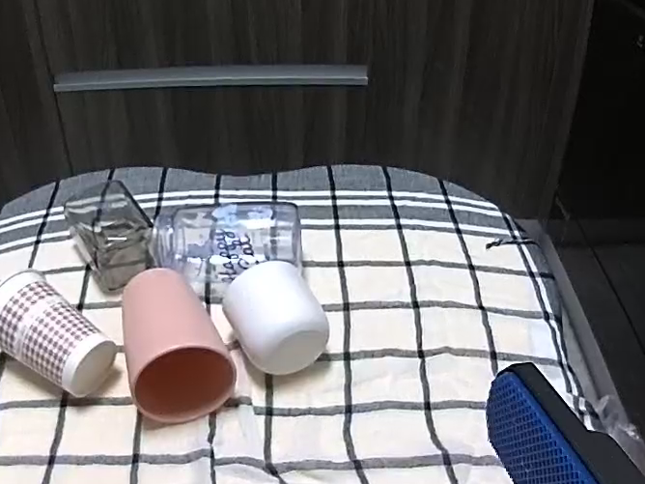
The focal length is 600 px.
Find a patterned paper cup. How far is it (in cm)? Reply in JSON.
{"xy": [30, 322], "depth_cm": 41.1}
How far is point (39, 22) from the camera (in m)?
1.013
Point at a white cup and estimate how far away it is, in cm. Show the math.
Location: (277, 322)
Opposite edges: (251, 267), (302, 368)
Apparent span = √((302 − 251)² + (368 − 267)²) = 113 px
Actual span ≈ 8.3 cm
Depth = focal length × actual span ÷ apparent span = 600 × 8.3 ÷ 113 = 44.1 cm
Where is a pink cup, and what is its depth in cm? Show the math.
Location: (181, 370)
Opposite edges: (139, 274), (198, 416)
Apparent span = √((198 − 139)² + (416 − 274)²) = 154 px
Actual span ≈ 11.5 cm
Depth = focal length × actual span ÷ apparent span = 600 × 11.5 ÷ 154 = 44.8 cm
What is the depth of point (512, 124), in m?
1.041
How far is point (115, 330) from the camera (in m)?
0.480
